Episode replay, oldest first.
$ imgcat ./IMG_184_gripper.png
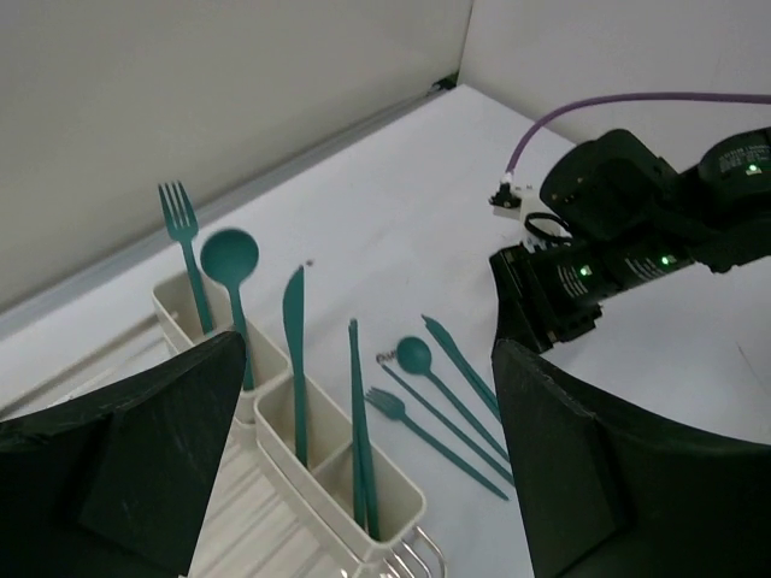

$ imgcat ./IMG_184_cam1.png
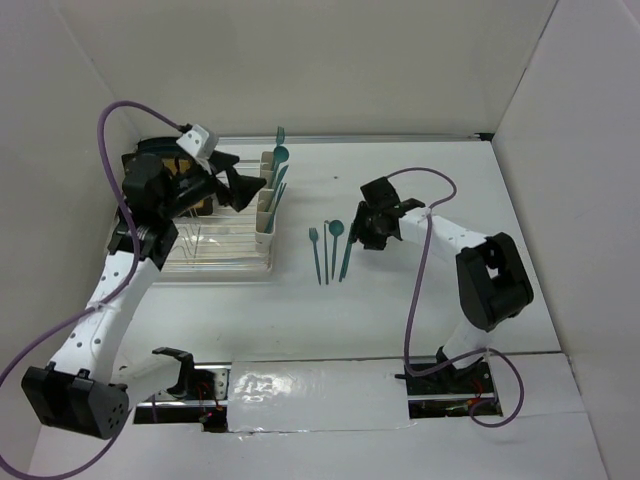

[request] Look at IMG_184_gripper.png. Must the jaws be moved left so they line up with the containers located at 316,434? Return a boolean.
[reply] True
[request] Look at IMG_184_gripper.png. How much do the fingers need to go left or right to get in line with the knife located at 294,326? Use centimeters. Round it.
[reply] 6 centimetres to the left
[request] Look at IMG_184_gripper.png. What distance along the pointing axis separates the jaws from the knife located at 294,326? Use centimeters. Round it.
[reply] About 10 centimetres
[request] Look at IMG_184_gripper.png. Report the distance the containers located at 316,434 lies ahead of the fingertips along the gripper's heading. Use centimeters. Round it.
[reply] About 6 centimetres
